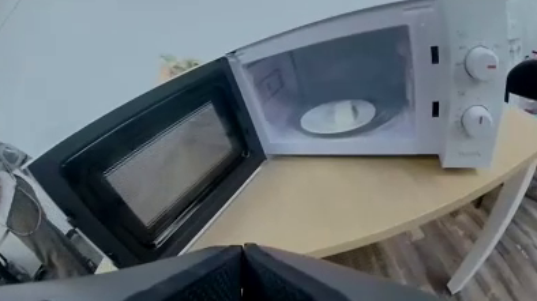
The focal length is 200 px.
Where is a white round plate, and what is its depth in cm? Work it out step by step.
Position in the image: (340, 117)
Opposite edges: (300, 124), (375, 110)
Size in the image = √((375 - 300)² + (124 - 110)²) = 76 px
True size ≈ 15.3 cm
Depth = focal length × true size / size in the image = 200 × 15.3 / 76 = 40.3 cm
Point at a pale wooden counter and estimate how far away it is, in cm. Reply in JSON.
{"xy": [352, 202], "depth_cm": 28.1}
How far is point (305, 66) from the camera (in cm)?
54.5
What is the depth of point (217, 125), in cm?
36.8
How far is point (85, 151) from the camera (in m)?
0.207
